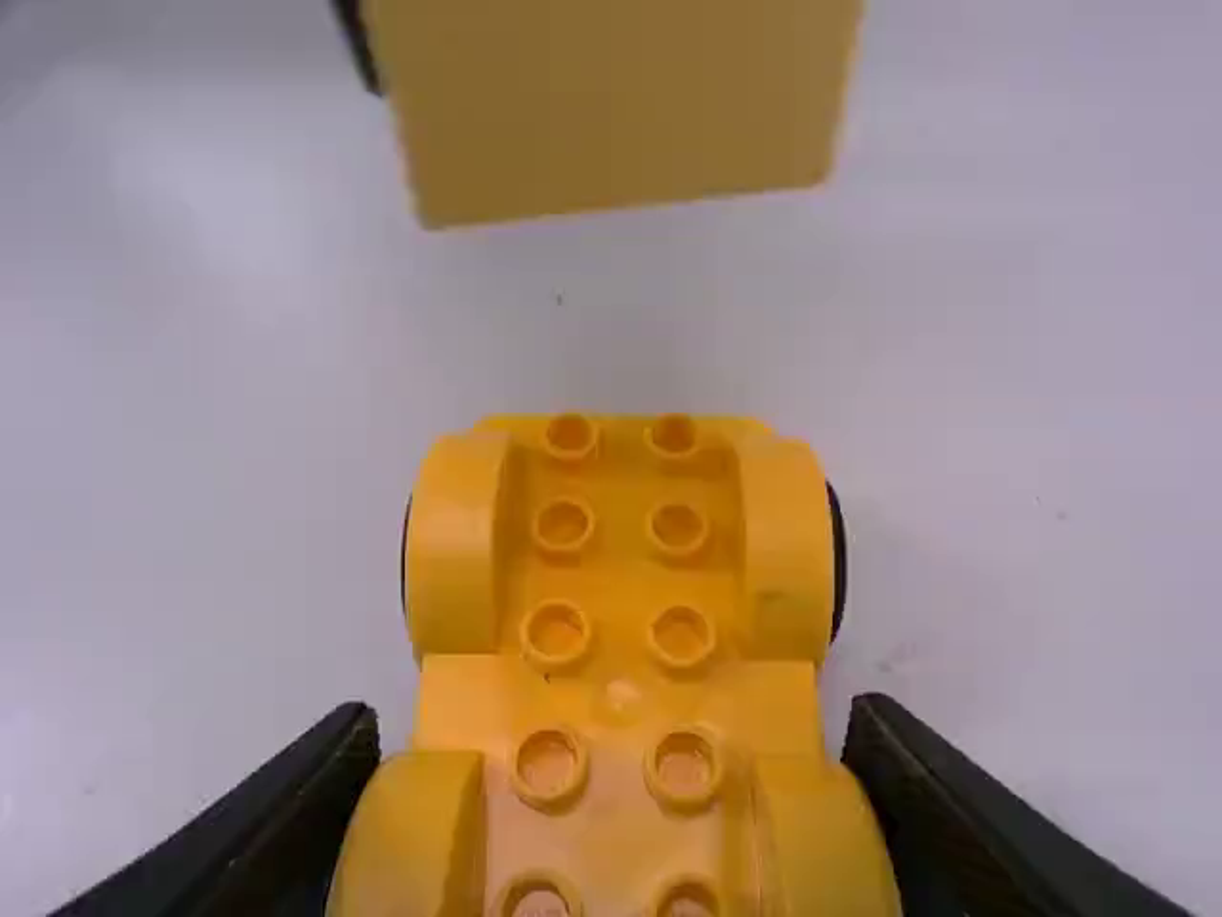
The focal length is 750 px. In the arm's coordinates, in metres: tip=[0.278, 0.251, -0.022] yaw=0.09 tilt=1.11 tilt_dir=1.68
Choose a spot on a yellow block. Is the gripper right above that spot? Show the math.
Yellow block: at (537, 106)
Spot straight below the gripper: (618, 741)
Gap right in the image ~ -0.001 m
Gap up in the image ~ 0.017 m
Image right, in the arm's axes = (cos(yaw), sin(yaw)) = (cos(0.09), sin(0.09)) = (0.996, 0.090)
Image up, in the arm's axes = (-sin(yaw), cos(yaw)) = (-0.090, 0.996)
Move = gap right * image right + gap up * image up = -0.001 * (0.996, 0.090) + 0.017 * (-0.090, 0.996) = (-0.003, 0.017) m
Goal = tip + move = (0.278, 0.251) + (-0.003, 0.017) = (0.275, 0.268) m
Length of the move = sqrt((-0.003)**2 + 0.017**2) = 0.017 m
Lined up (within 0.02 m)? 0.017 < 0.02, so yes
